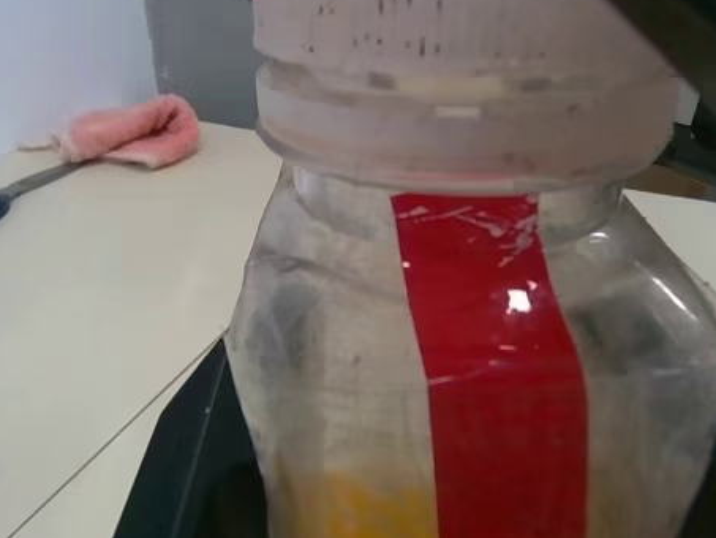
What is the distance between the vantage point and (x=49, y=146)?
68.0 centimetres

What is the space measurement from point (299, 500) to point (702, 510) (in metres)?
0.041

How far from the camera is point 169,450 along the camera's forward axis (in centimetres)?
6.4

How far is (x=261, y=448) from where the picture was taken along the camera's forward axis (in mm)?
64

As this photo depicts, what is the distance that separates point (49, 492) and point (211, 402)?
0.274 m

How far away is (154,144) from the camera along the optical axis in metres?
0.644

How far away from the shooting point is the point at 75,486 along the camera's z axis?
0.973ft

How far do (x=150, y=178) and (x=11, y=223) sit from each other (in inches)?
5.25

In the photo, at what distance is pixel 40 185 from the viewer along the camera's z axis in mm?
590

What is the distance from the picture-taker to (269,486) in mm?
64

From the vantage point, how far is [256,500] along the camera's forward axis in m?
0.064

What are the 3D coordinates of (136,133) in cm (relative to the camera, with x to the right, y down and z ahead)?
(-23.4, -14.4, 65.9)

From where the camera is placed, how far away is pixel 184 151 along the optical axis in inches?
25.68

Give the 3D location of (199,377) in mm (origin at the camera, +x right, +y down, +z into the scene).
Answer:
(-18, 12, 72)

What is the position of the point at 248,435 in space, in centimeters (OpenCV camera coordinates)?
(-1.1, 1.7, 6.4)

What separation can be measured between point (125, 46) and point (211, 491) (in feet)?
2.760
